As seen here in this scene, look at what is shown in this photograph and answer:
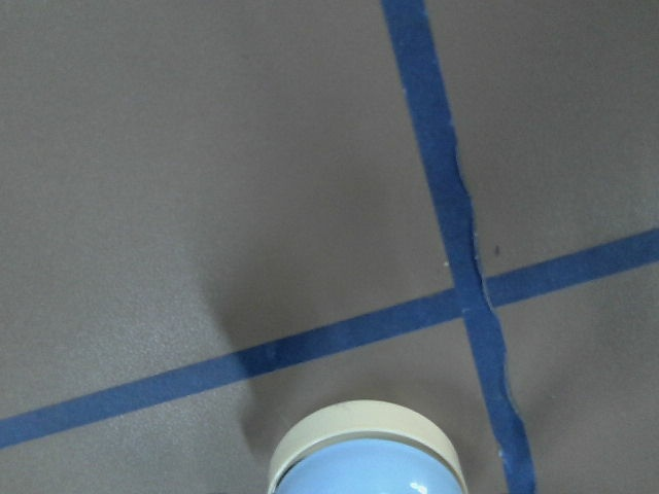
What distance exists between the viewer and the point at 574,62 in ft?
0.441

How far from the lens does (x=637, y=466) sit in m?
0.170

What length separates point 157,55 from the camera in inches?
5.16

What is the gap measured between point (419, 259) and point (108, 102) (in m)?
0.102

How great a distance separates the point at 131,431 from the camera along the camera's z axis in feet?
0.551

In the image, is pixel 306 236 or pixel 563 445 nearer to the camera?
pixel 306 236

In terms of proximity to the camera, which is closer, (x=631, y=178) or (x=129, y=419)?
(x=631, y=178)

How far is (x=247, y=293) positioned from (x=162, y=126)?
0.185 ft

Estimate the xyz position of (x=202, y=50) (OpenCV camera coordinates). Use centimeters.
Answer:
(-3.5, -5.4, 13.1)

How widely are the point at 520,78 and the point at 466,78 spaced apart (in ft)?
0.050

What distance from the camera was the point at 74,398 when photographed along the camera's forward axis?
0.164 meters

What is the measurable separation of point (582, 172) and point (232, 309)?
0.379 ft

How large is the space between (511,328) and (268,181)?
0.091 metres

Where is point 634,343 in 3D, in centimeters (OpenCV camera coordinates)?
(10.1, 3.1, 15.8)

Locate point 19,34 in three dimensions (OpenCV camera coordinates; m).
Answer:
(-0.085, -0.059, 0.129)

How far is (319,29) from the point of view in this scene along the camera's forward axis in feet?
0.427

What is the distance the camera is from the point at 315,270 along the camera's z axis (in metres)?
0.151

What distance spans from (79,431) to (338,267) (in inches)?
4.29

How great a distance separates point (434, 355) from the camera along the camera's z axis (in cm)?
15.9

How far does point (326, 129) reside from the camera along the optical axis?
139 mm

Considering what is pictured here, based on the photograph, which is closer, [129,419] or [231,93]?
[231,93]
